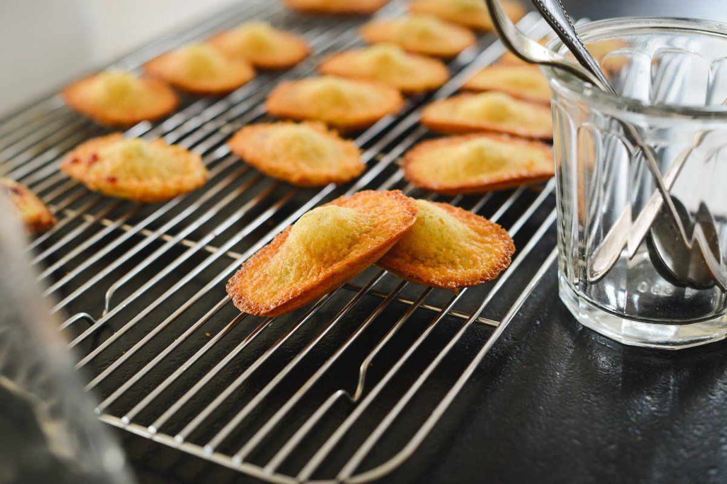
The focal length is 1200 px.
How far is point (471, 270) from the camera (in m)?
0.482
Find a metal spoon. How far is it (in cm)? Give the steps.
Location: (675, 250)
Opposite edges: (672, 195), (689, 287)
Size in the image = √((689 − 672)² + (287 − 195)²) = 94 px
Actual size ≈ 3.5 cm
Depth = focal length × actual size / size in the image = 1200 × 3.5 / 94 = 44.7 cm
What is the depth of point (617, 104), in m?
0.417
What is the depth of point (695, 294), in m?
0.457
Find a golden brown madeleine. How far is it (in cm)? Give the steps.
Location: (321, 251)
Opposite edges: (234, 302), (411, 199)
Size in the image = √((411 − 234)² + (302 − 199)²) = 205 px
Actual size ≈ 8.1 cm
Depth = focal length × actual size / size in the image = 1200 × 8.1 / 205 = 47.4 cm
